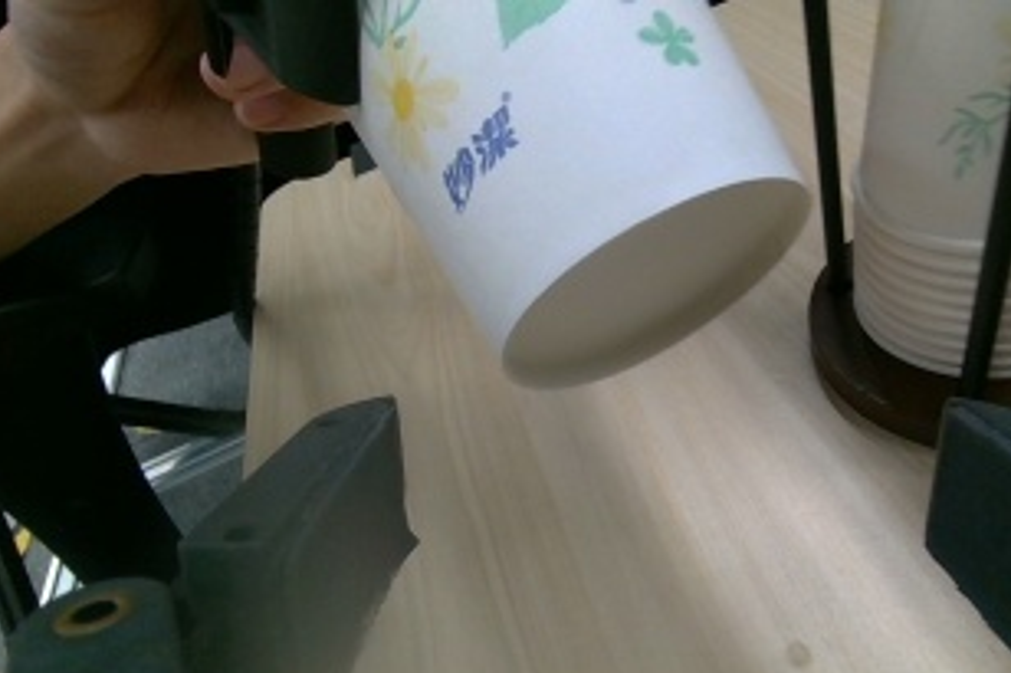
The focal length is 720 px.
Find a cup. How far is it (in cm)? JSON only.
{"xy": [562, 123], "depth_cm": 9.4}
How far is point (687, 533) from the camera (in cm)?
20.4
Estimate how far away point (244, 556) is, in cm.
6.4
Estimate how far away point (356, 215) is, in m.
0.400
